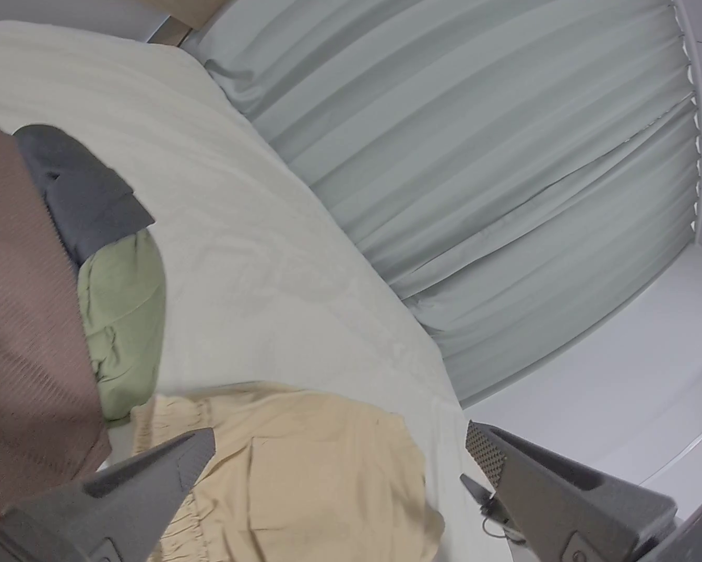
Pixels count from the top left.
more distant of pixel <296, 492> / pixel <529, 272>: pixel <529, 272>
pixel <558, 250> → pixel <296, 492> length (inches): 66.6
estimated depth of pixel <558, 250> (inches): 51.6
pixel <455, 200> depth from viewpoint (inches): 45.9
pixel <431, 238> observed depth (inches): 50.5
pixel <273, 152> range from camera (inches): 35.7
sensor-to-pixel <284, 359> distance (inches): 12.9
